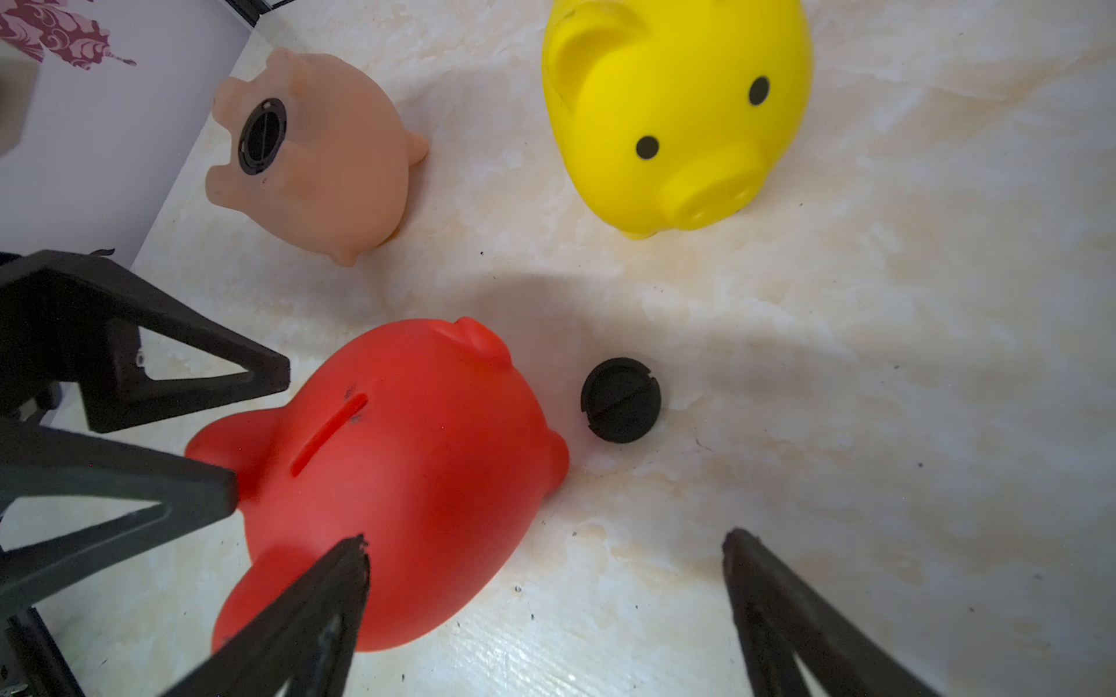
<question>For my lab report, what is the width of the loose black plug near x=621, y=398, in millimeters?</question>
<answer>37 mm, roughly.</answer>
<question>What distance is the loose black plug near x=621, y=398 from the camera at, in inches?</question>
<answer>Its depth is about 7.3 in.</answer>
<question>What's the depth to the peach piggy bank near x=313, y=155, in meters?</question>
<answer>Estimated at 0.218 m.</answer>
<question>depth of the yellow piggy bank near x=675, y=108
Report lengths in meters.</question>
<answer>About 0.130 m.</answer>
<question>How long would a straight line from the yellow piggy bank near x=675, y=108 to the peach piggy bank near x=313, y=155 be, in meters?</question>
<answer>0.195 m or so.</answer>
